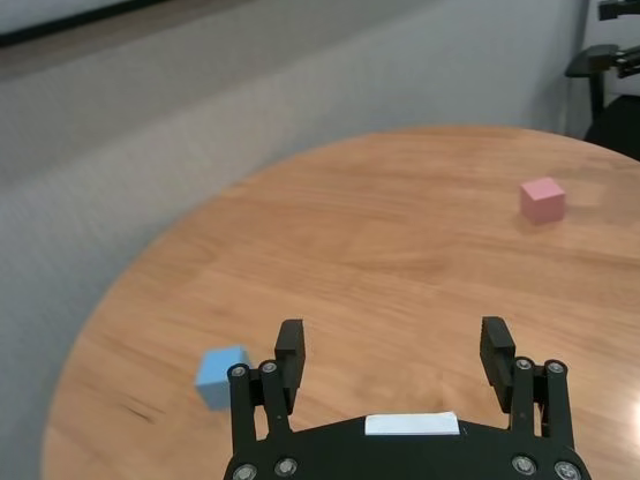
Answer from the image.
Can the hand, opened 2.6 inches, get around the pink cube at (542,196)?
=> Yep
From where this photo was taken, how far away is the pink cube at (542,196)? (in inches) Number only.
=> 16.3
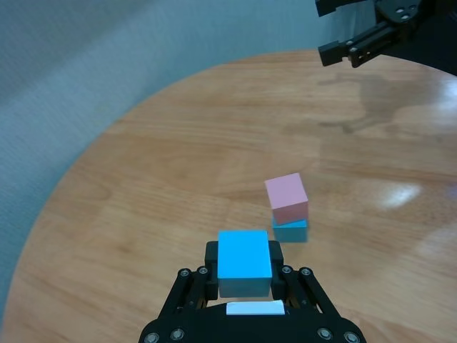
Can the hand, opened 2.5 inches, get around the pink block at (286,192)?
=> Yep
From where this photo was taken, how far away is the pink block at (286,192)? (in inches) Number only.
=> 9.2
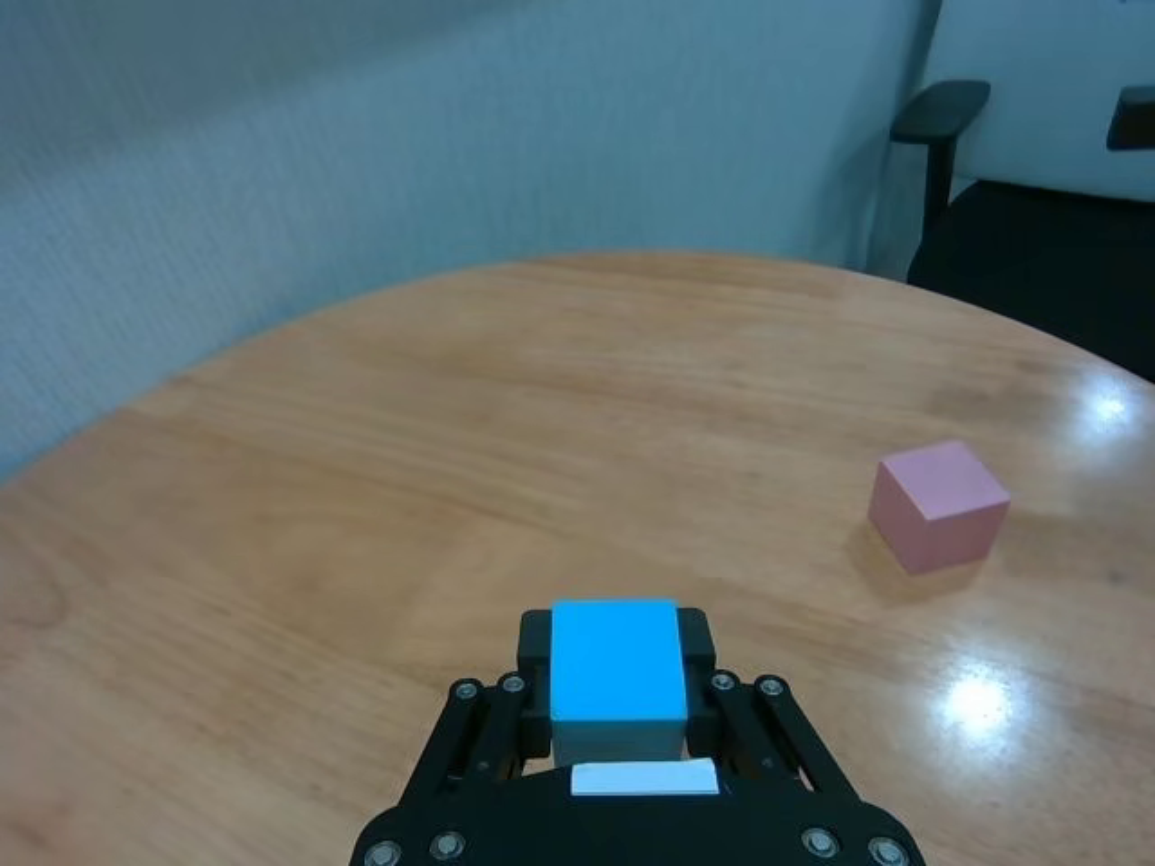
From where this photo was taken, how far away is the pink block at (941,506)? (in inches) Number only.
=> 9.1
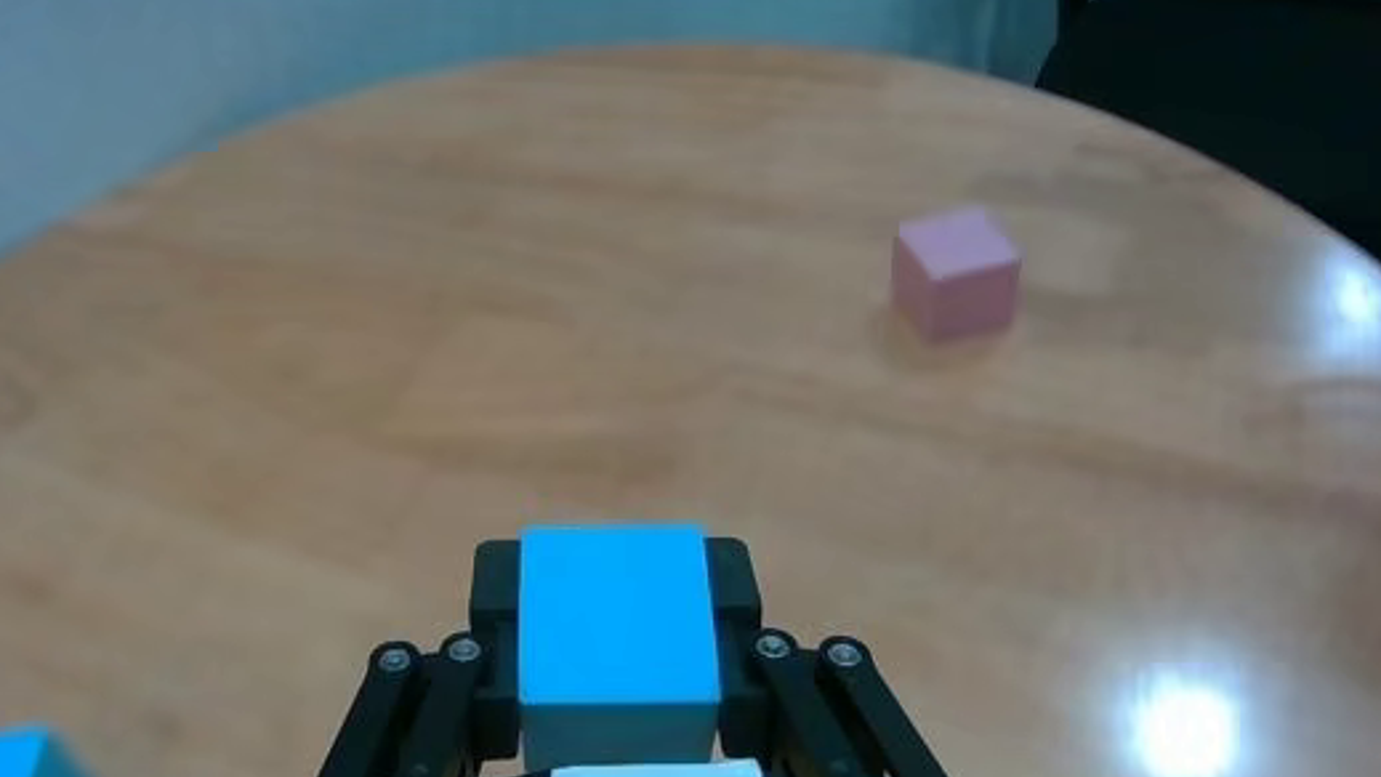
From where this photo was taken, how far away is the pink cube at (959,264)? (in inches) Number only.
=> 13.1
